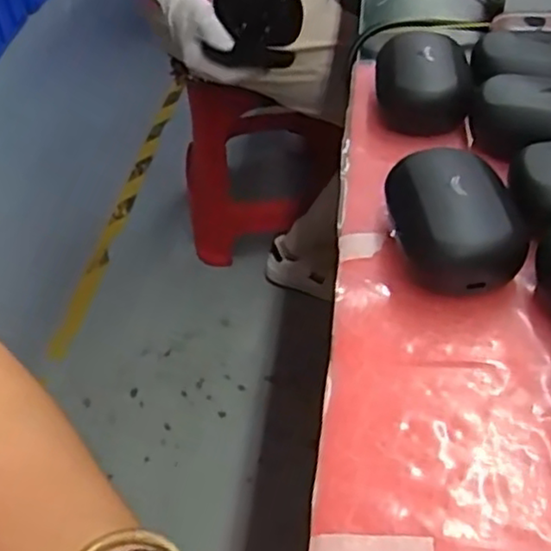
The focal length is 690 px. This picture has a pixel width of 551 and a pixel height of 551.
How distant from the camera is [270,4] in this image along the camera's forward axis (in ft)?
2.160

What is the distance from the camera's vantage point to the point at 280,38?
0.676 m

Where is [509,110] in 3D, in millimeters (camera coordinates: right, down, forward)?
(130, -92, 372)

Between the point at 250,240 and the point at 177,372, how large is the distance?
0.288 meters

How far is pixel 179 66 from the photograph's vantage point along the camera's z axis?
113.8 cm

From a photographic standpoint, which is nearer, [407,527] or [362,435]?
[407,527]

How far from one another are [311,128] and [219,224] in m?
0.343

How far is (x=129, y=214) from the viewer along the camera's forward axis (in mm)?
1524

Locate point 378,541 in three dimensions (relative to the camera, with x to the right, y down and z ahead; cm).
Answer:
(3.6, 9.3, 24.3)

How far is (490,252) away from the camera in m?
0.298

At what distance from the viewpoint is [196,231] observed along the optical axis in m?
1.379

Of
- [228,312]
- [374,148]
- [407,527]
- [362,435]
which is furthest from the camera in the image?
[228,312]

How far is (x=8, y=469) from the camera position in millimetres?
267

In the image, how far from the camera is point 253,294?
130.5cm

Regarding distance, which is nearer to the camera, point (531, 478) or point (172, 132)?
point (531, 478)

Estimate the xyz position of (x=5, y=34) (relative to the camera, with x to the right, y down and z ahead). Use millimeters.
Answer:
(-777, -699, 2051)

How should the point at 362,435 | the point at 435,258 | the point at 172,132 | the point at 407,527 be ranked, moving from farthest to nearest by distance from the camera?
the point at 172,132 → the point at 435,258 → the point at 362,435 → the point at 407,527

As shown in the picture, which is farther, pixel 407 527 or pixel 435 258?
pixel 435 258

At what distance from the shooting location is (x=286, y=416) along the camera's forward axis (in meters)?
1.146

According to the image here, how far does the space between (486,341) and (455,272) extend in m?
0.033

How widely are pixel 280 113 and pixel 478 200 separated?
126.2 centimetres

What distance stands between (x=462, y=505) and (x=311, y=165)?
138.6 centimetres

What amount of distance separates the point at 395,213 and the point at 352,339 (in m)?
0.064
